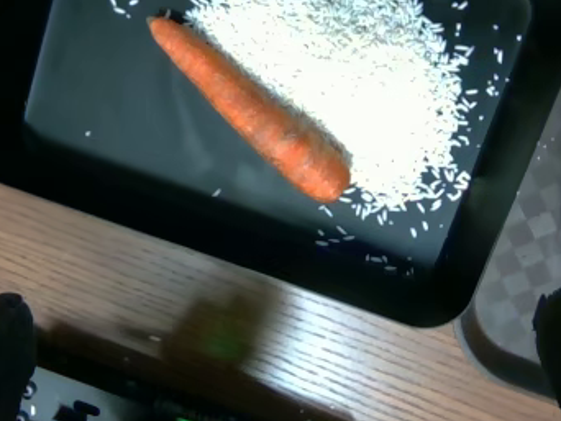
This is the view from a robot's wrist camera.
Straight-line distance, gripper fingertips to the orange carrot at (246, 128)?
7.1 inches
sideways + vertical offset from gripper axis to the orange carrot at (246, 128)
0.7 inches left; 1.8 inches down
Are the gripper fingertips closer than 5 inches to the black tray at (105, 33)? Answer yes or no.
No
